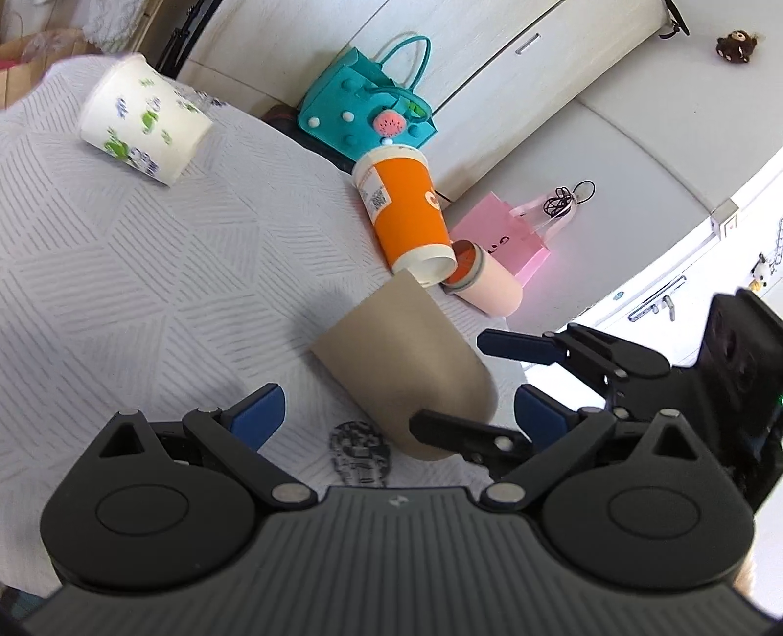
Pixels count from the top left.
Does the orange cup seen at (392, 179) measure wider than 14 centimeters? True or false? Answer: false
I need the white paper cup seen at (137, 118) at the teal handbag. Do I move it left or right in the picture? Answer: right
Would a person carrying the orange cup seen at (392, 179) over to the white paper cup seen at (137, 118) have to move it toward the right or the left side of the photo? Answer: left
With the orange cup seen at (392, 179) as the destination, does the white paper cup seen at (137, 118) travel closer to the camera or farther from the camera? Answer: farther
